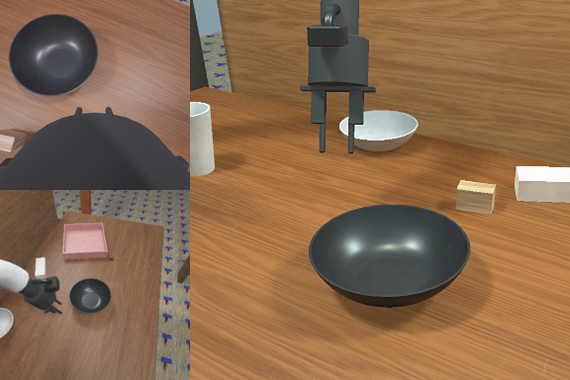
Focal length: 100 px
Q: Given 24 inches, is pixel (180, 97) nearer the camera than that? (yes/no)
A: yes
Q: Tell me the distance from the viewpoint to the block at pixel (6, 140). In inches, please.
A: 8.1
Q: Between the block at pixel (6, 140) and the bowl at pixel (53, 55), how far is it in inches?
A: 8.6
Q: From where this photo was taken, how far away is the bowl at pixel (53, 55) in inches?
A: 10.6
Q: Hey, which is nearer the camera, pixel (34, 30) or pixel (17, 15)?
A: pixel (34, 30)
